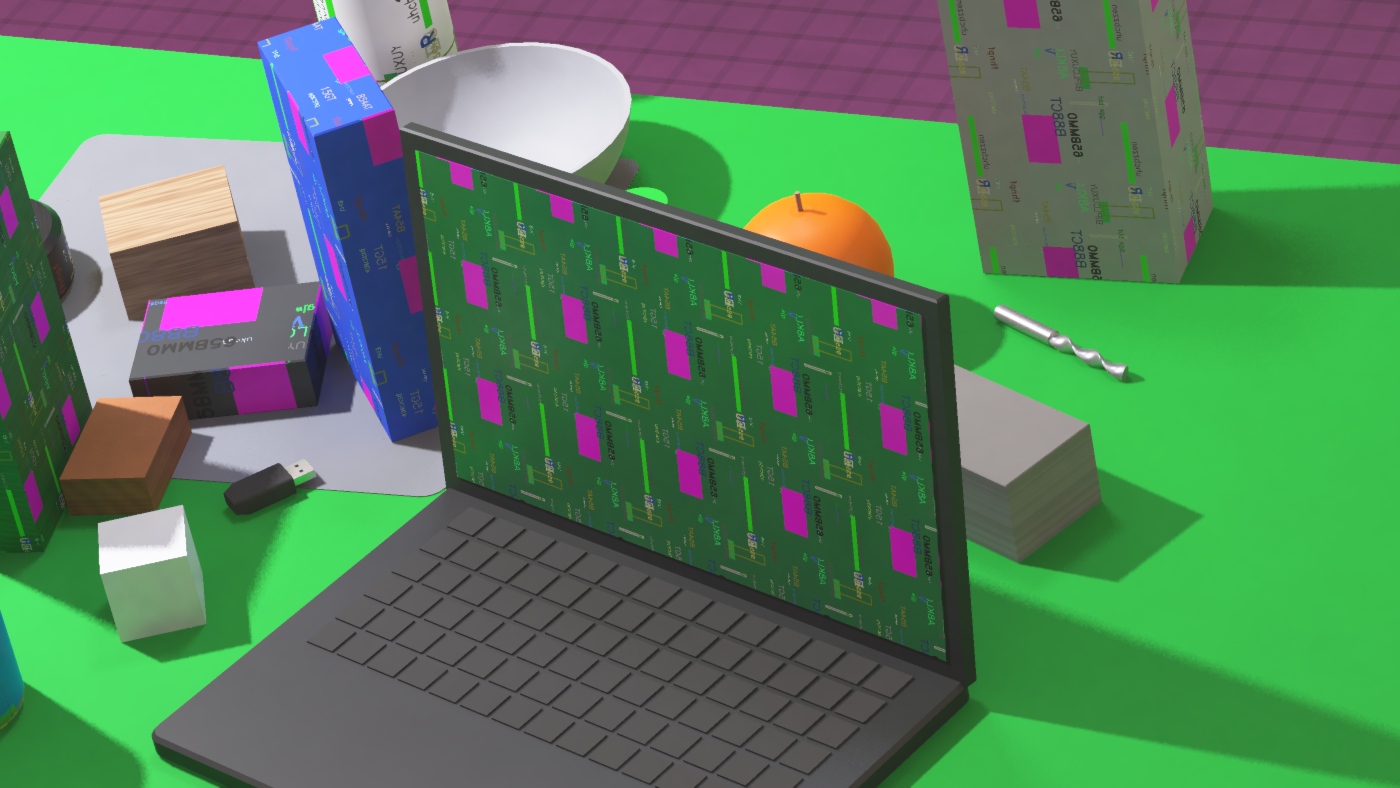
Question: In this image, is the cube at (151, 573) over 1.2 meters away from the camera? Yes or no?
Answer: yes

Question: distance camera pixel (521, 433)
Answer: I'd estimate 2.3 meters.

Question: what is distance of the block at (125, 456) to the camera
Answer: Around 2.4 meters.

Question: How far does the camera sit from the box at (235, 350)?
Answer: Close to 2.4 meters.

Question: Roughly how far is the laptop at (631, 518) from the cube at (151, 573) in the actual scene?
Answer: approx 0.2 meters

